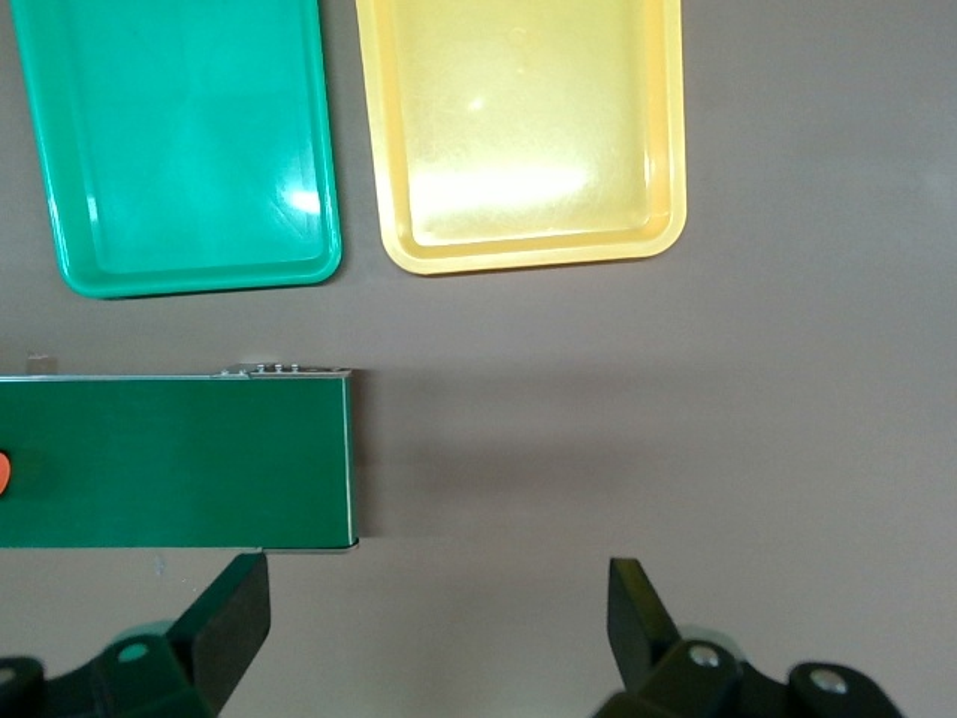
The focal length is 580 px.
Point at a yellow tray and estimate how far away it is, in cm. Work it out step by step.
Location: (527, 118)
Edge pixels: (373, 137), (682, 127)
Apparent size = sqrt((682 - 373)**2 + (137 - 127)**2) = 309 px
Physical size ~ 26.6 cm
Distance = focal length * physical size / apparent size = 580 * 26.6 / 309 = 49.9 cm
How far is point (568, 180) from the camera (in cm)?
52.0
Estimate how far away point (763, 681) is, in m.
0.105
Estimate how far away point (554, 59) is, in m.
0.503
